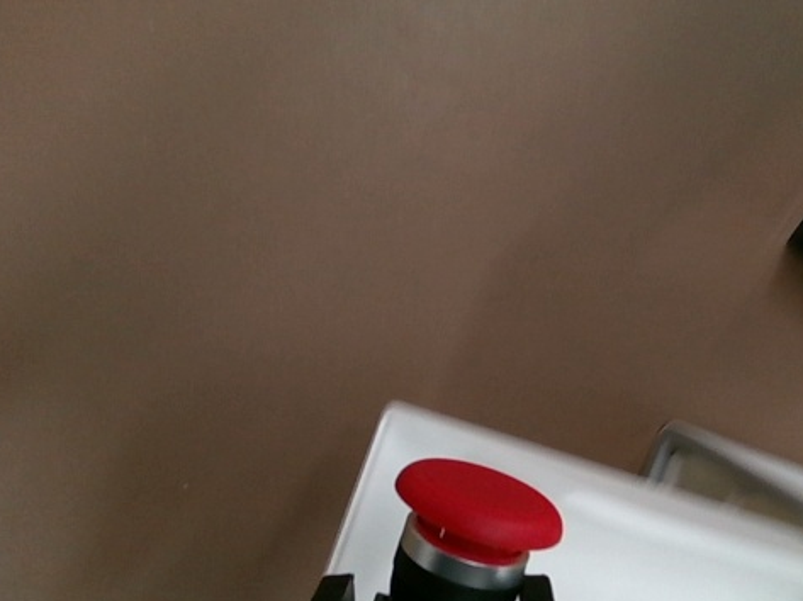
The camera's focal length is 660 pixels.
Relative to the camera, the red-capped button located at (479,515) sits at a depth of 140 mm.
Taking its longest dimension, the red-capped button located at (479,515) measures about 38 mm.
